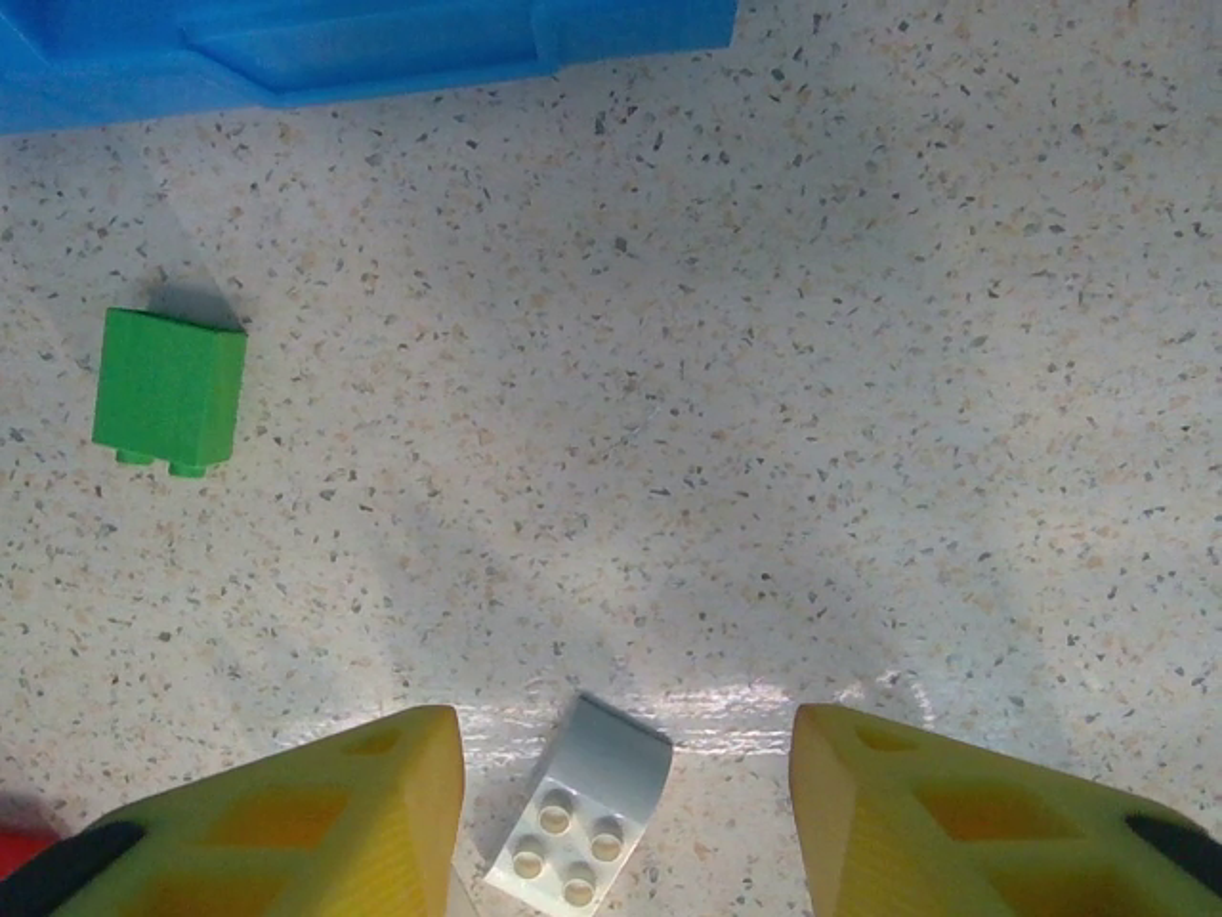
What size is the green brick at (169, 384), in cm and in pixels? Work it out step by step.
Actual size: about 3.8 cm
Edge pixels: (160, 458), (177, 320)
Size in the image = sqrt((177 - 160)^2 + (458 - 320)^2) = 139 px
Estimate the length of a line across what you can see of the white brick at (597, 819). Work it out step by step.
Actual size: about 3.2 cm
Edge pixels: (533, 787), (639, 840)
Size in the image = sqrt((639 - 533)^2 + (840 - 787)^2) = 119 px
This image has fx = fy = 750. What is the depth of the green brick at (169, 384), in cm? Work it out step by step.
Depth = focal length * actual size / size in the image = 750 * 3.8 / 139 = 20.5 cm
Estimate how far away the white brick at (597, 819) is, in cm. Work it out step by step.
Depth = focal length * actual size / size in the image = 750 * 3.2 / 119 = 20.2 cm
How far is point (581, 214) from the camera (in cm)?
20.2
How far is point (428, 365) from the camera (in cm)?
21.1
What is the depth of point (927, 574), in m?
0.208
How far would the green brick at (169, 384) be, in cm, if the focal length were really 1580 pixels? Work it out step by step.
Depth = focal length * actual size / size in the image = 1580 * 3.8 / 139 = 43.2 cm
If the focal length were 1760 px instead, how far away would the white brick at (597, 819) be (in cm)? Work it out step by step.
Depth = focal length * actual size / size in the image = 1760 * 3.2 / 119 = 47.3 cm
